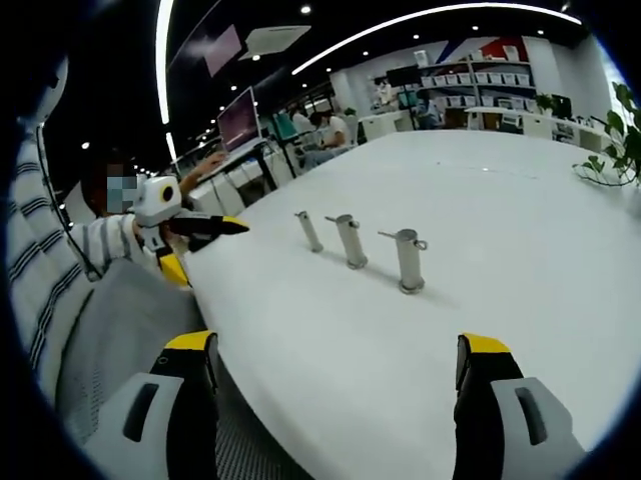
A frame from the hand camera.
Query: Is the point at (359,344) nearer to the point the photo was taken from than the point at (252,210)? True or false?
Result: true
Query: Which one is farther, camera-wise: the point at (435,294) or the point at (454,96)?
Result: point at (454,96)
Query: Give me the depth of the point at (264,292). (Unit: centimeters) Number only.
Result: 27.3
Query: How far apart are the point at (232,343) and the point at (252,210) in real space, point to point, in centimeters? Number only.
Result: 46.4
Query: The point at (453,283) — depth, in centimeters? Number only.
Result: 18.8
Query: Distance between the point at (264,292) and the point at (435,294) please
(Unit: centimeters) Number only.
Result: 21.1
Query: Estimate the camera's range to the point at (232,343). (Unit: centimeters) Number only.
Result: 21.1
Query: Distance from the point at (453,283) to the point at (454,96), in centimeters? Number only.
Result: 543.7
